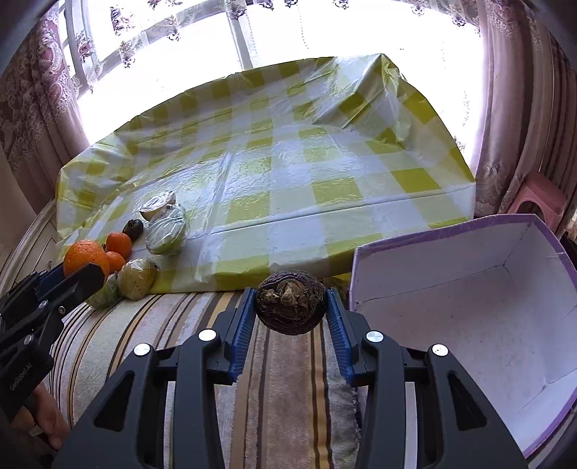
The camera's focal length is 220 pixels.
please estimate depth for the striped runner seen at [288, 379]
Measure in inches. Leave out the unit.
5.4
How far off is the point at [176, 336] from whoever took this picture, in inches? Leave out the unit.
6.2
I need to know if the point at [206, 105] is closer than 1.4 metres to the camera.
yes
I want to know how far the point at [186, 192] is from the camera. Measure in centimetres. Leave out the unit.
35.4
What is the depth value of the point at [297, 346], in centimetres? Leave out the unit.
16.1
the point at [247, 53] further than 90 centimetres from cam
no
